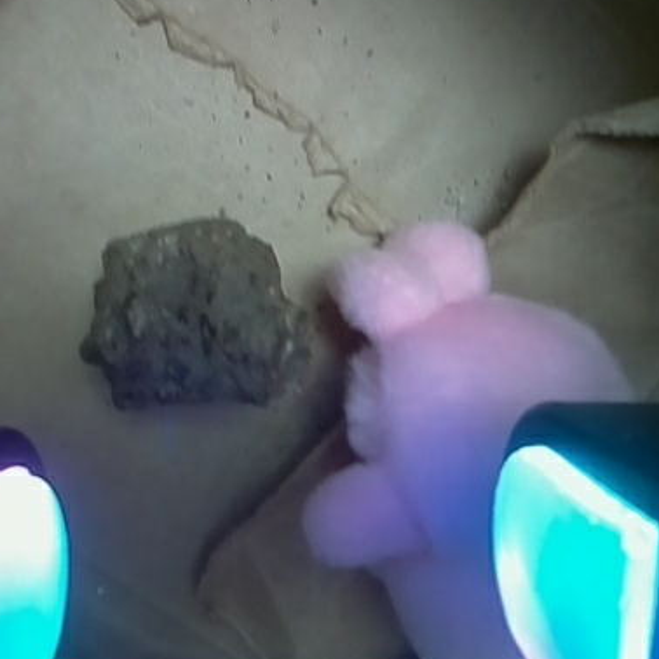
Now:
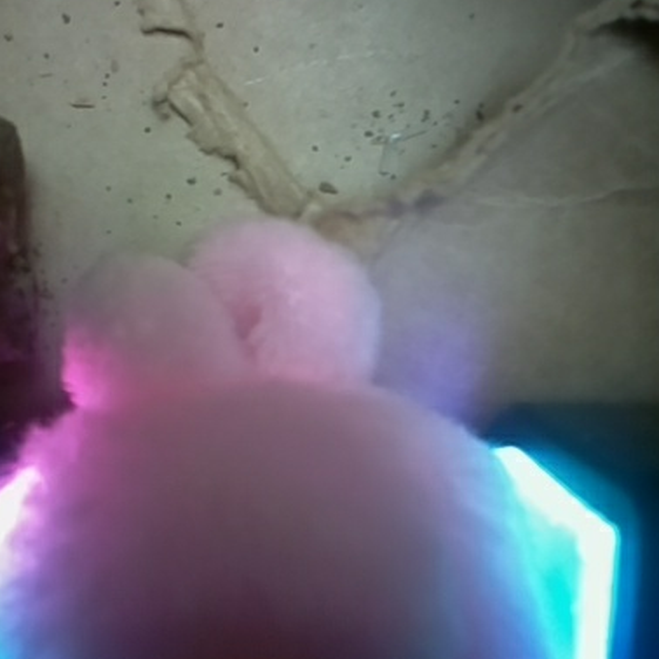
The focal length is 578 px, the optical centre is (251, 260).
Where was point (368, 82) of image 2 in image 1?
[441, 174]
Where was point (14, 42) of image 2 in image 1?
[244, 197]
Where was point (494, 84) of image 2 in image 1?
[512, 157]
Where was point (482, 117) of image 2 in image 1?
[509, 178]
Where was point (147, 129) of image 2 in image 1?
[328, 229]
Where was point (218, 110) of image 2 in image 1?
[363, 210]
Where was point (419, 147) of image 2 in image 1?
[477, 204]
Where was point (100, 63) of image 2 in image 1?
[293, 198]
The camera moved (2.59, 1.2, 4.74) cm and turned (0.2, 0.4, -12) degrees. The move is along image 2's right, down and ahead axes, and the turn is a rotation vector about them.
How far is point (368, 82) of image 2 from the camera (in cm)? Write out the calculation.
Same point in image 1: (441, 174)
Lens distortion: small
Without the rotation = (441, 174) rotated by (-0.2, -0.4, 12) degrees = (450, 217)
Disparity in y = 217 - 82 = 135 px
Pixels from centre = 217 - 260 = -43 px
Depth = (focal length * move down - pixels from centre * move ahead) / disparity = (578 * 1.2 - (-43) * 4.74) / 135 = (693.6 - (-203.82)) / 135 = 897.42 / 135 = 6.6 cm
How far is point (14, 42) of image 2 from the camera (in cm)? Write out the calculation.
Same point in image 1: (244, 197)
Lens distortion: small
Without the rotation = (244, 197) rotated by (-0.2, -0.4, 12) degrees = (253, 199)
Disparity in x = 253 - 14 = 239 px
Pixels from centre = 253 - 251 = 2 px
Depth = (focal length * move right - pixels from centre * move ahead) / disparity = (578 * 2.59 - 2 * 4.74) / 239 = (1497.02 - 9.48) / 239 = 1487.54 / 239 = 6.2 cm
